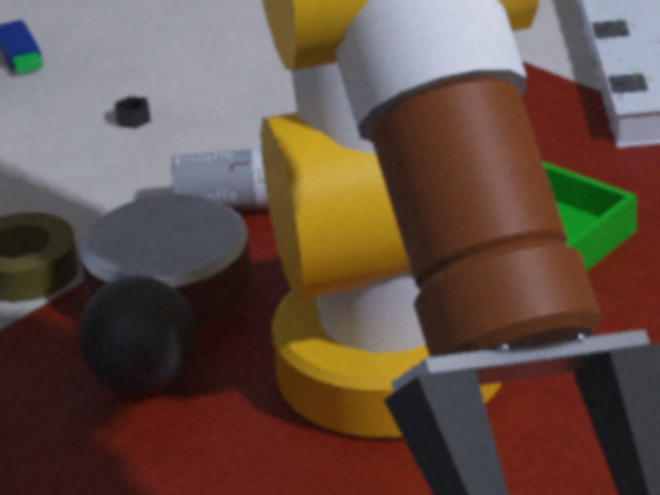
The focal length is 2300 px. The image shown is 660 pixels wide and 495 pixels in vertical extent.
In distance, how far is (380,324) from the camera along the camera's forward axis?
106.3cm

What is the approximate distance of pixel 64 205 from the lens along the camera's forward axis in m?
1.27

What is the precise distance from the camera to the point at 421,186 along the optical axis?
0.81m

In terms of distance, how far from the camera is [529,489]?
1.03m

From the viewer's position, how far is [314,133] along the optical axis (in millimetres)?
1026

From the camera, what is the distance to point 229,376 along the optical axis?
1.12 metres
